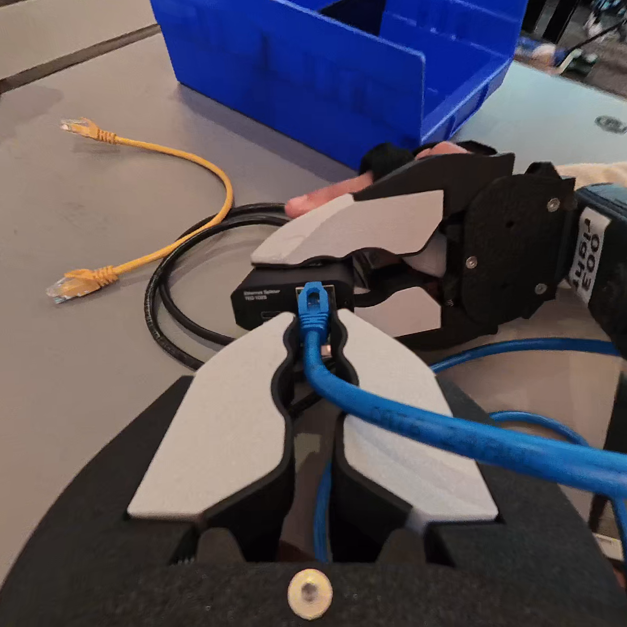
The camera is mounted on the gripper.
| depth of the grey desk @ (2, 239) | 26.3 cm |
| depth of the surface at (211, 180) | 32.1 cm |
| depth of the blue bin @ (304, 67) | 30.1 cm |
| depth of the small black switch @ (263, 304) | 15.9 cm |
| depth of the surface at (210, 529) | 5.7 cm |
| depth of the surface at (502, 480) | 6.5 cm |
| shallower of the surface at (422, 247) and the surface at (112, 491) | the surface at (112, 491) |
